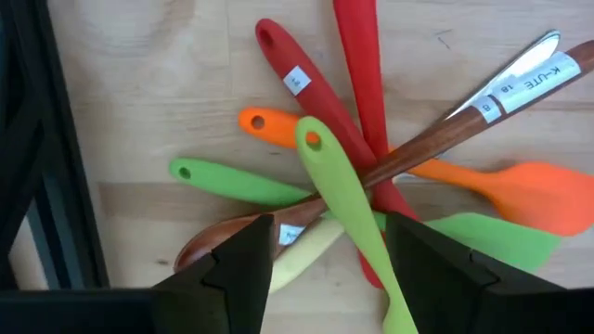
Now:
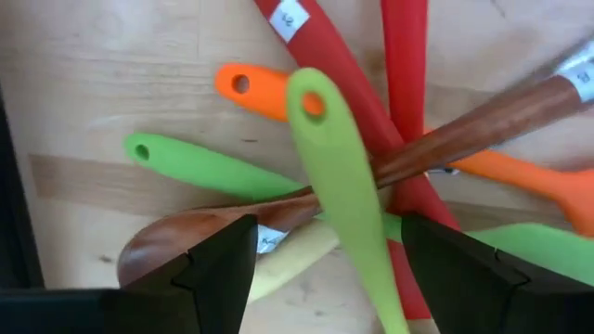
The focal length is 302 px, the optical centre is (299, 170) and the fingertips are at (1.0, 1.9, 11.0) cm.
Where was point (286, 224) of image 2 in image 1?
[302, 221]
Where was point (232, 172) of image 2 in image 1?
[255, 185]
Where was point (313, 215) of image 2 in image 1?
[321, 213]
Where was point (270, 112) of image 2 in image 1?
[281, 142]
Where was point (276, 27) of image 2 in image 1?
[287, 84]
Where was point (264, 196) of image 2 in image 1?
[281, 203]
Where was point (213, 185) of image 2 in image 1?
[242, 196]
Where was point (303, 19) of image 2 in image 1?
[306, 82]
